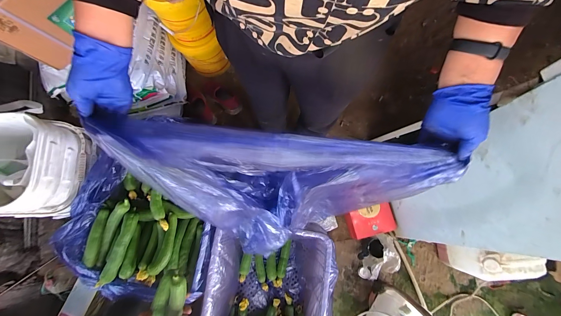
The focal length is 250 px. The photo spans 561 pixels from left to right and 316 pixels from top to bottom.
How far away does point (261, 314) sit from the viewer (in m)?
1.062

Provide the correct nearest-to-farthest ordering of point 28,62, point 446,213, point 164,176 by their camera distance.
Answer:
point 164,176 → point 446,213 → point 28,62

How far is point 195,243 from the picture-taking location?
0.902 m

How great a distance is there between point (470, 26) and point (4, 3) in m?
1.072

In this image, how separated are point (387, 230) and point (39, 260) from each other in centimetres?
146.1

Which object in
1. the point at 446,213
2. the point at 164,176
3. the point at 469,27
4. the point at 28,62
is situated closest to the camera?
the point at 469,27

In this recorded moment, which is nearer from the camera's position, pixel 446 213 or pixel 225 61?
pixel 446 213

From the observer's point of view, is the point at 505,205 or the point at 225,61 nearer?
the point at 505,205

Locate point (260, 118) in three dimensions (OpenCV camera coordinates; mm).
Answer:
(-80, -158, 999)

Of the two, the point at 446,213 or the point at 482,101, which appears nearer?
the point at 482,101

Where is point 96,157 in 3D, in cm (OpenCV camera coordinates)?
(-64.9, -0.1, 88.5)

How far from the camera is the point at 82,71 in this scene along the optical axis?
0.352 metres

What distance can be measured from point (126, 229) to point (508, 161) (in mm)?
1054

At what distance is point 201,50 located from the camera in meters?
1.165

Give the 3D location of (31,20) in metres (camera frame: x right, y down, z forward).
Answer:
(-0.738, -0.408, 0.743)

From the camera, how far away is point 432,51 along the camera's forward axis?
133.1 centimetres

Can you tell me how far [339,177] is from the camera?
491 millimetres

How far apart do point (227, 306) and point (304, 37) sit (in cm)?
97.9

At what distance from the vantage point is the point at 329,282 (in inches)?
33.40

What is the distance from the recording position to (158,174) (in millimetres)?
508

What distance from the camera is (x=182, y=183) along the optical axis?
1.810 ft

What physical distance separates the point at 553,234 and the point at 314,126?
584 millimetres

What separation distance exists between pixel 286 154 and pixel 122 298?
2.672 ft
